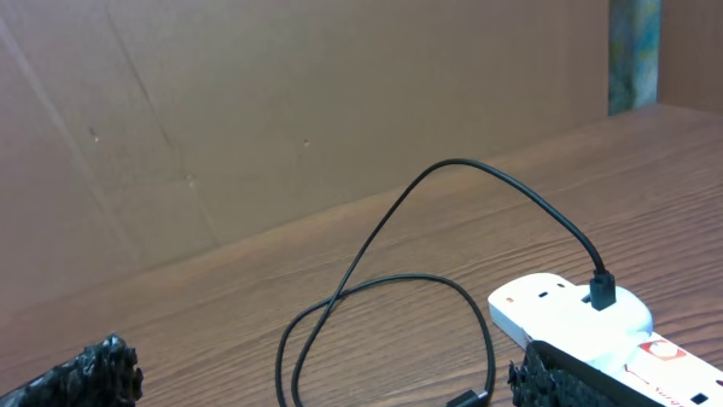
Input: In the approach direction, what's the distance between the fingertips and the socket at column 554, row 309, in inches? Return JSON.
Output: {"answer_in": 5}
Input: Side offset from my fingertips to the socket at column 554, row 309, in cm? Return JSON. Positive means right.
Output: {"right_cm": 14}
